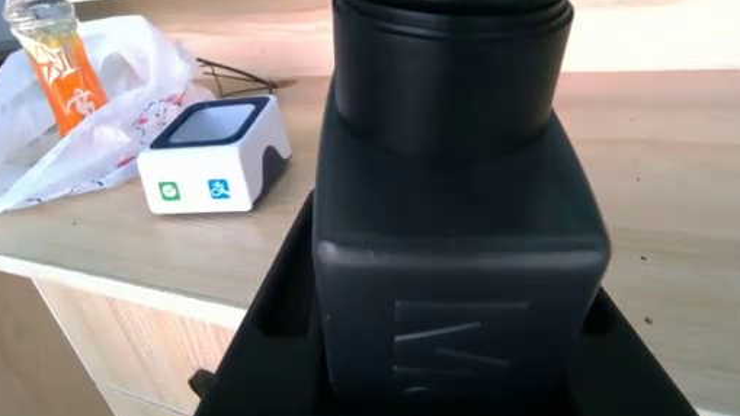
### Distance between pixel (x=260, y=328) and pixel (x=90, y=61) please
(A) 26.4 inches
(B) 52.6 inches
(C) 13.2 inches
A

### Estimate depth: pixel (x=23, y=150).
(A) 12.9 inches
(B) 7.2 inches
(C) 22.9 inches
C

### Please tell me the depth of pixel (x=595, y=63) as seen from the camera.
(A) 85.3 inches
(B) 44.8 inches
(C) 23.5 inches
C

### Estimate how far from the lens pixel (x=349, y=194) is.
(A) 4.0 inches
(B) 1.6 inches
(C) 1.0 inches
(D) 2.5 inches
D

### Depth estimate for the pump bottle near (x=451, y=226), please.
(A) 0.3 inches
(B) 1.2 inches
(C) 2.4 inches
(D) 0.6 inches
C

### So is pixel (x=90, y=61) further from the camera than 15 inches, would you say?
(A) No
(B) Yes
B

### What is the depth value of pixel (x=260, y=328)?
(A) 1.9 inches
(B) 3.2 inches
B

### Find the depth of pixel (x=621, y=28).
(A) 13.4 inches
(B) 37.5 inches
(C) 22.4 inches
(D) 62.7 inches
C

